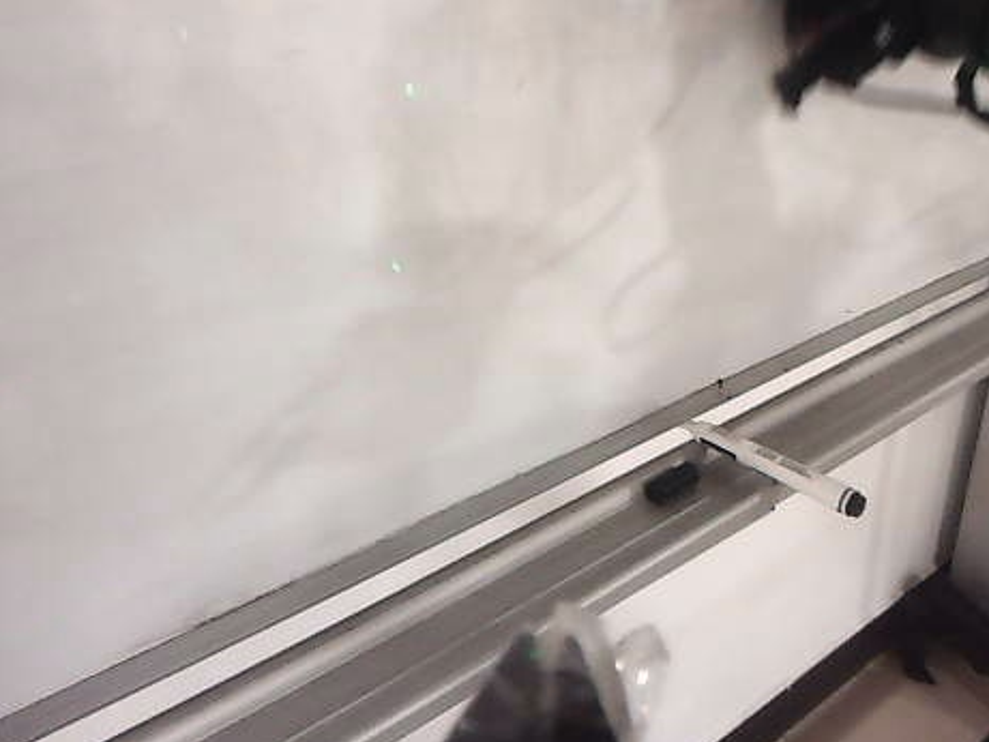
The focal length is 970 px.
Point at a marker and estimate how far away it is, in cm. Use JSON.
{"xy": [822, 487], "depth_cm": 55.3}
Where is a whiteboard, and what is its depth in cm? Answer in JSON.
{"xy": [370, 166], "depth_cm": 39.4}
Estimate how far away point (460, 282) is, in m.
0.450
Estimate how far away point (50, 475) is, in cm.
35.5
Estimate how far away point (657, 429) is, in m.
0.593
